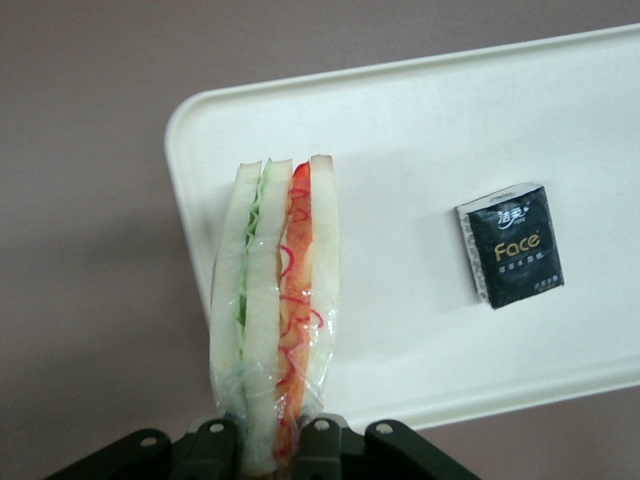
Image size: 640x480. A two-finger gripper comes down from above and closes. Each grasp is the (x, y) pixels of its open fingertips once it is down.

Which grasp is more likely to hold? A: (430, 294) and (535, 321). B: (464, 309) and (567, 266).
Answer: B

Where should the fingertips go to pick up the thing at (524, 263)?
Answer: [[455, 262], [555, 227]]

